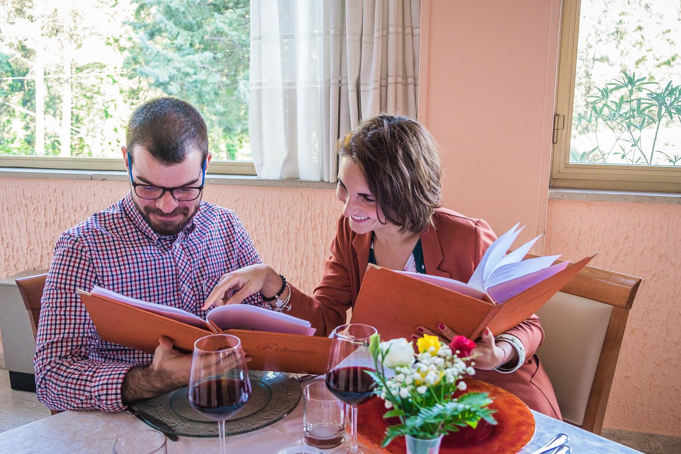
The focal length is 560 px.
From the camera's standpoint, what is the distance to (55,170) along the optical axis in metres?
2.94

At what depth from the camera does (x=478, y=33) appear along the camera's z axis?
2.02 metres

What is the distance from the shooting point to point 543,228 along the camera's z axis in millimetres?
2087

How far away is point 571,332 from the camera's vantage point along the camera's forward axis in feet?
4.60

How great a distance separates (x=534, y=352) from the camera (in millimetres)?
1433

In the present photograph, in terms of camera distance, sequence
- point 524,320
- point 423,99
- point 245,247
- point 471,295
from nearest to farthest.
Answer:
1. point 471,295
2. point 524,320
3. point 245,247
4. point 423,99

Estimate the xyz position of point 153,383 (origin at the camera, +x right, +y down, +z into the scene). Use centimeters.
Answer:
(-35, 29, 104)

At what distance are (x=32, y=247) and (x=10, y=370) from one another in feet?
2.03

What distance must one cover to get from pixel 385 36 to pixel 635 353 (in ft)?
5.21

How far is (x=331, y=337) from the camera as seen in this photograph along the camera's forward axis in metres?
0.88

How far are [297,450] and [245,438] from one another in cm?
10

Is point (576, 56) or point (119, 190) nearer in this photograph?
point (576, 56)

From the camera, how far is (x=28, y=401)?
2.62 metres

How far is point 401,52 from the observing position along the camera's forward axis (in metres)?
2.22

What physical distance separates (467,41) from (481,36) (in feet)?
0.17

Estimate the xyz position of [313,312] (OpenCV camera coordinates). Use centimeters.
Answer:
(-7, 24, 154)

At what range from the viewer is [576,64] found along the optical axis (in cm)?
221

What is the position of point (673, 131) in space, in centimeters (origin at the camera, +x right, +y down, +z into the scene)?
(130, -37, 218)

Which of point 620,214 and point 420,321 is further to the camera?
point 620,214

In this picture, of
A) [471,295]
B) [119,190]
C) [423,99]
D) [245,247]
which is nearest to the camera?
[471,295]

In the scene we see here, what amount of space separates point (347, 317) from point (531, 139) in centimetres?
104

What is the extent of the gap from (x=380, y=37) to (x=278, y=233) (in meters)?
0.95

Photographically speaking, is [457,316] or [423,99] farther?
[423,99]
